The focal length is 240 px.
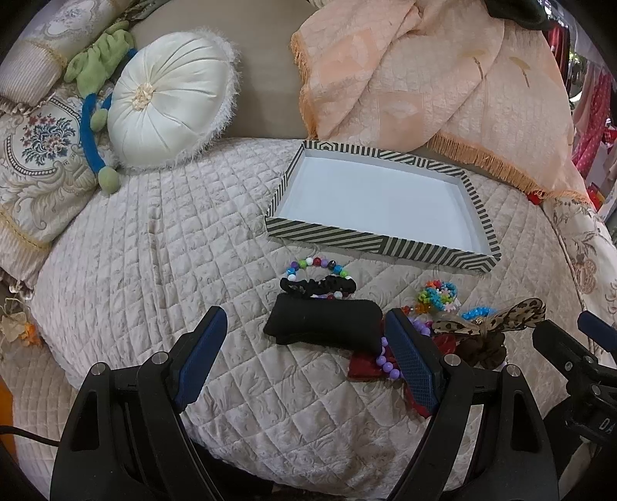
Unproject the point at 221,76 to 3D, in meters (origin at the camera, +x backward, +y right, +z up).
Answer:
(-0.388, -0.181, 0.380)

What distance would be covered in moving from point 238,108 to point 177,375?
0.634m

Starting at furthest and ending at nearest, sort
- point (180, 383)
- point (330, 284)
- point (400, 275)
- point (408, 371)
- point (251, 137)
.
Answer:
point (251, 137) > point (400, 275) > point (330, 284) > point (408, 371) > point (180, 383)

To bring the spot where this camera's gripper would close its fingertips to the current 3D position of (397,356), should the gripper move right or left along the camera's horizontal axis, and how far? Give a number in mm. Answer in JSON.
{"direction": "right", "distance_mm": 42}

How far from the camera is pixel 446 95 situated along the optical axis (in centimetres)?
34.6

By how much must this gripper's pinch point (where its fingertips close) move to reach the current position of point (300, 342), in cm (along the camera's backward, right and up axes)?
(-9.4, -0.4, -5.5)

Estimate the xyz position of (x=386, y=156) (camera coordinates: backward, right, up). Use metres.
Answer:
(-0.413, 0.157, 0.185)

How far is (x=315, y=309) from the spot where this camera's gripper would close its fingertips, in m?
0.089

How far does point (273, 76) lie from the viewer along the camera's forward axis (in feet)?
1.489

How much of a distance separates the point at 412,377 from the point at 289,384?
0.154 metres

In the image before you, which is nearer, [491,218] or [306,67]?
[491,218]

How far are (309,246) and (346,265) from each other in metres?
0.054

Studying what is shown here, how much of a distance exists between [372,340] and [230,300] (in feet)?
0.519

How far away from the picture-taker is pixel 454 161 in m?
0.454

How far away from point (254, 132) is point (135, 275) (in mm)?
474

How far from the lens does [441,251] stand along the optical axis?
0.263m

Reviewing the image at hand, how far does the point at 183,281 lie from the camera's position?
27.1cm

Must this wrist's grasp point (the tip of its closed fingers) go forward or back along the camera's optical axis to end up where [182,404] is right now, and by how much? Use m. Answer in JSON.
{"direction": "back", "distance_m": 0.073}

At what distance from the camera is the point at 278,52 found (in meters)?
0.409

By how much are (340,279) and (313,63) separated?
0.460 metres

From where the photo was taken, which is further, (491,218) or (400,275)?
(491,218)

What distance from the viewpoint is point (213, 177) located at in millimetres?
422

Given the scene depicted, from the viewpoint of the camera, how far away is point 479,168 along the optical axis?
443mm

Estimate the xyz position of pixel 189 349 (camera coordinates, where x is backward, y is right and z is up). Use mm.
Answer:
(-76, -43, -36)

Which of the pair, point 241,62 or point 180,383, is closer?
point 180,383

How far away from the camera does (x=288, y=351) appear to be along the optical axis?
21.8cm

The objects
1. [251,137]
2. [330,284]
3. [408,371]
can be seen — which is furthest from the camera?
[251,137]
